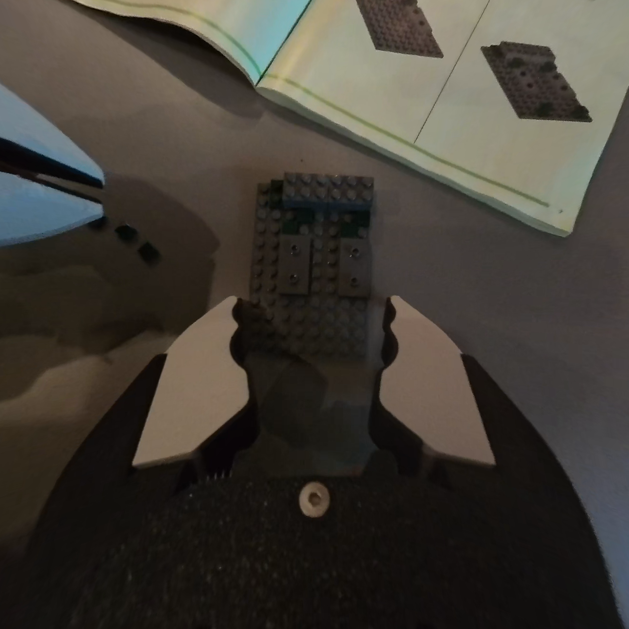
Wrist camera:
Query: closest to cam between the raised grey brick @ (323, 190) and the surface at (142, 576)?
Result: That's the surface at (142, 576).
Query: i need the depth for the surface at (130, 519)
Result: Close to 50 mm.
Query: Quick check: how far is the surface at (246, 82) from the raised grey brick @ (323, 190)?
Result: It comes to 94 mm.
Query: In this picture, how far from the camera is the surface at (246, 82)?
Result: The camera is 163 mm from the surface at (246, 82).
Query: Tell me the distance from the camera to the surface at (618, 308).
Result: Around 145 mm.
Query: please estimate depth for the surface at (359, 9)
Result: Around 163 mm.
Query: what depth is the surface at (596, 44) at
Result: Somewhere near 164 mm.
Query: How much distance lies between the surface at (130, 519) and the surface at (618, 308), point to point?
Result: Just about 226 mm.
